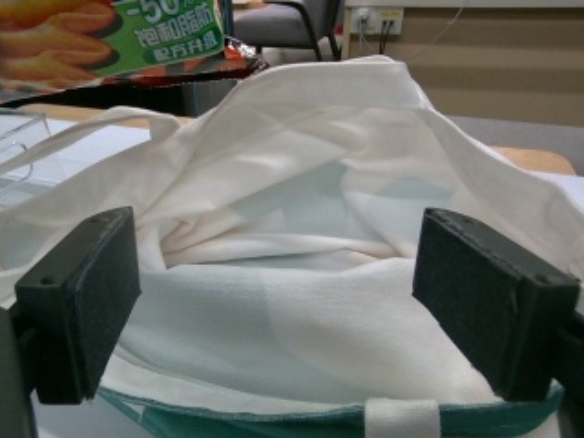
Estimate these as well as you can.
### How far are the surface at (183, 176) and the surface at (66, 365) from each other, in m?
0.203 m.

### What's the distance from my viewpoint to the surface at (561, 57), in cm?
132.5 cm.

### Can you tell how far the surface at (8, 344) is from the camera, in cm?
5.6 cm.

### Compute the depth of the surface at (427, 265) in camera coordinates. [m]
0.101 m.

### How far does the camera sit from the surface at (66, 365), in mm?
67 mm.

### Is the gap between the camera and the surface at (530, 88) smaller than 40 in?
No.

